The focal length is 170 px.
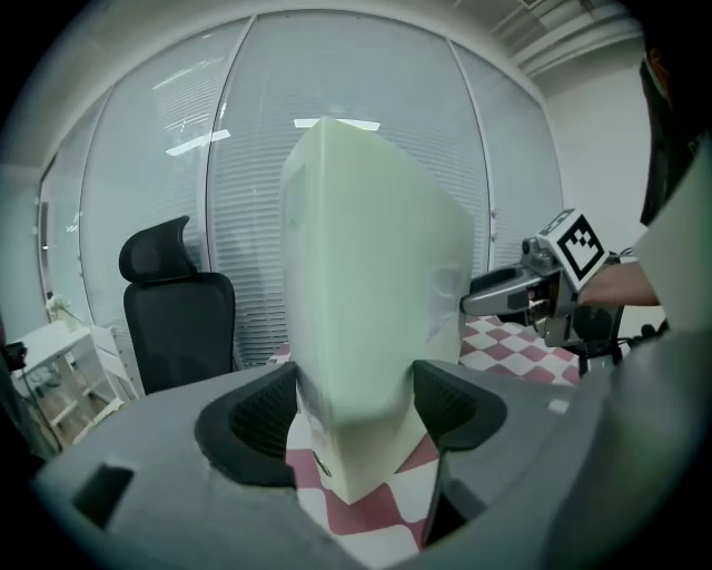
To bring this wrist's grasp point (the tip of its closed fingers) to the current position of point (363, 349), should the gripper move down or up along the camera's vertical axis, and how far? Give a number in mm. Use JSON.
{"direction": "up", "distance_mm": 27}

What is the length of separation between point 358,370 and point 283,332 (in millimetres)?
577

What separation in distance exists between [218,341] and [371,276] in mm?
499

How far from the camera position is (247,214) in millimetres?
453

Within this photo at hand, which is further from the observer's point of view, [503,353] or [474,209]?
[474,209]

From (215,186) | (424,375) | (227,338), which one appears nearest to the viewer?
(424,375)

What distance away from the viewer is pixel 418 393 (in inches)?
3.12

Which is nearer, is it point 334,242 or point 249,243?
point 334,242

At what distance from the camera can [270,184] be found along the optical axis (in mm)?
447

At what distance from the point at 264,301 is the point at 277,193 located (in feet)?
1.160

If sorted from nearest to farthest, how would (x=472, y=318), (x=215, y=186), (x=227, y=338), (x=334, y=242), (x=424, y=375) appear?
(x=334, y=242)
(x=424, y=375)
(x=227, y=338)
(x=215, y=186)
(x=472, y=318)

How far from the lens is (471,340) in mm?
458

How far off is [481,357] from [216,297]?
0.722 meters

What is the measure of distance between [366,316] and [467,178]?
80.4cm

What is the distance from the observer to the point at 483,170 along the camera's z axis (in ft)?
1.832

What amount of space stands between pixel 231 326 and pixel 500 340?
78.5 centimetres

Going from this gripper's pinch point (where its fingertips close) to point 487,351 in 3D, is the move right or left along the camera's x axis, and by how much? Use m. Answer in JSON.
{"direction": "right", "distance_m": 0.367}

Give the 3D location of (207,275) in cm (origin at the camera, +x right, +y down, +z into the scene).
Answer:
(-40.5, -1.9, 36.7)

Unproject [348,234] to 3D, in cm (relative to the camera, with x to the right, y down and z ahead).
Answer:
(-0.3, -1.6, 5.4)

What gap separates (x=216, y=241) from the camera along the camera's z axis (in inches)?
17.61

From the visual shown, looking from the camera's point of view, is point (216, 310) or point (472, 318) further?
point (472, 318)

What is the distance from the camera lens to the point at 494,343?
0.416 metres

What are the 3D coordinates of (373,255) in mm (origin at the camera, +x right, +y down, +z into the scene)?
(6, -10, 61)

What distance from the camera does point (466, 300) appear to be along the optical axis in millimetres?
181

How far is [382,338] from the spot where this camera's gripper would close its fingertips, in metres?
0.050

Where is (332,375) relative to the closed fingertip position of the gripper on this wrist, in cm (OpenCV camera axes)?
(-1.7, -1.8, -5.2)

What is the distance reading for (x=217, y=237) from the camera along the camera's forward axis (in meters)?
0.446
